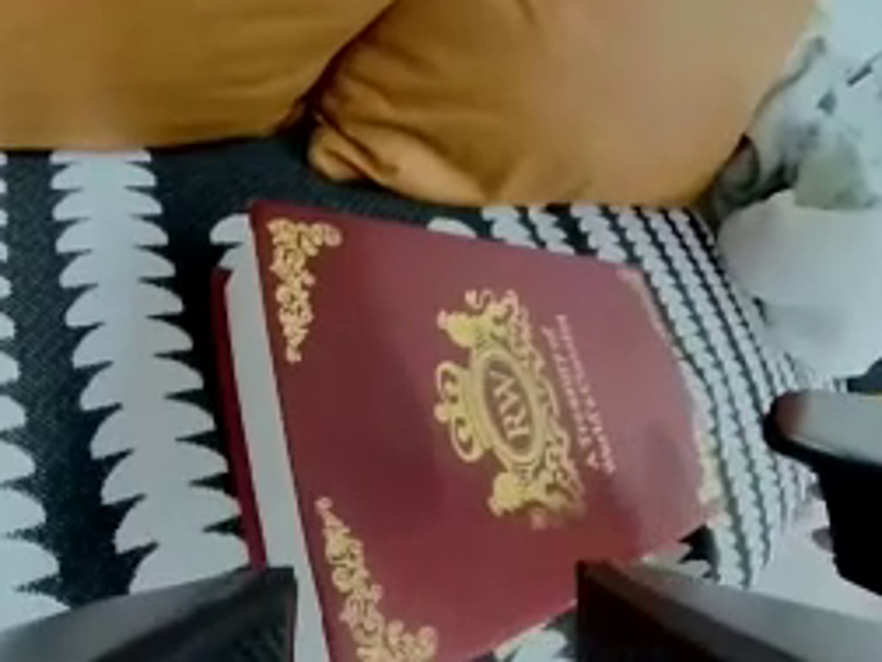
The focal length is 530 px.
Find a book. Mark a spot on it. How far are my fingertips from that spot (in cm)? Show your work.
Where the fingertips would meet: at (467, 556), depth ≈ 11.0 cm
Book: at (460, 418), depth ≈ 19.8 cm
Ahead = object depth - fingertip depth = 19.8 - 11.0 = 8.8 cm
Right of the fingertips ≈ 0.3 cm
Down from the fingertips ≈ -1.4 cm
Total distance = √(ahead² + right² + down²) = √(8.8² + 0.3² + (-1.4)²) = 8.9 cm
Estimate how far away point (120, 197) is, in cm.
20.9
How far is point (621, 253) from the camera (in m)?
0.46
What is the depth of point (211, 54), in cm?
19.3
